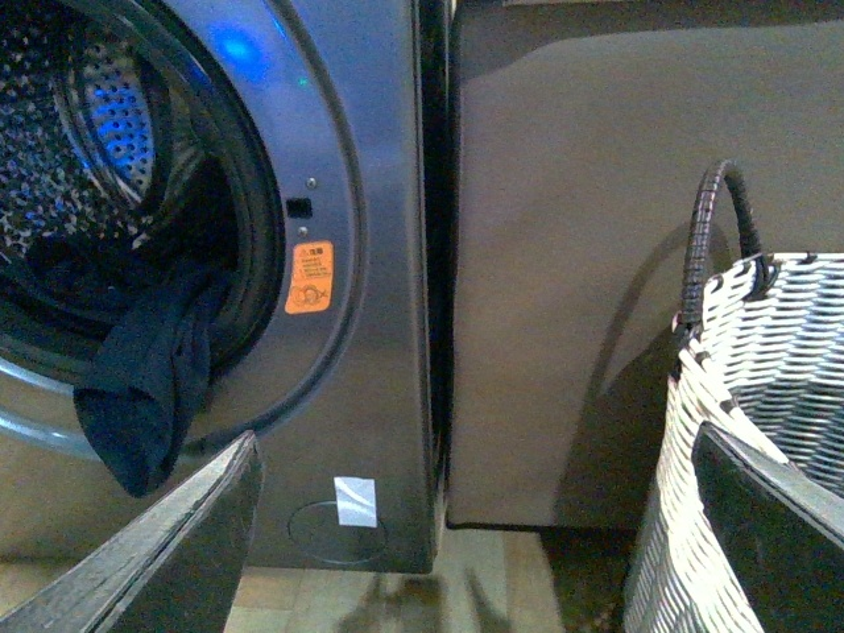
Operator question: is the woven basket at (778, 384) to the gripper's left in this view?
No.
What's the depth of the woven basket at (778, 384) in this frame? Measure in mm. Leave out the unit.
369
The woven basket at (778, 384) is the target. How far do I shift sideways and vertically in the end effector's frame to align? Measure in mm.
right: 244, then down: 153
